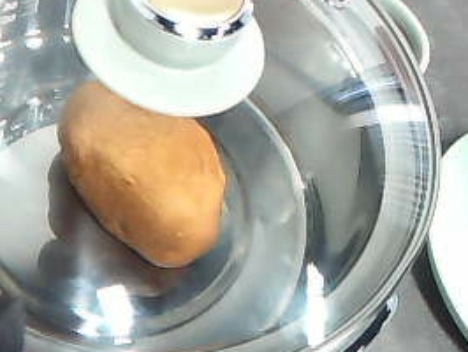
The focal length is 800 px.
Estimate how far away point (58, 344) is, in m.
0.249
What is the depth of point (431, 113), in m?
0.352
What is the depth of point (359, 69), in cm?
37.9
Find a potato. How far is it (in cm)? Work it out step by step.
Pixel: (143, 169)
Edge pixels: (62, 148), (221, 210)
Span in pixels = sqrt((221 - 62)**2 + (210 - 148)**2) = 171 px
Real span ~ 7.5 cm
Depth = focal length * real span / span in pixels = 800 * 7.5 / 171 = 35.1 cm
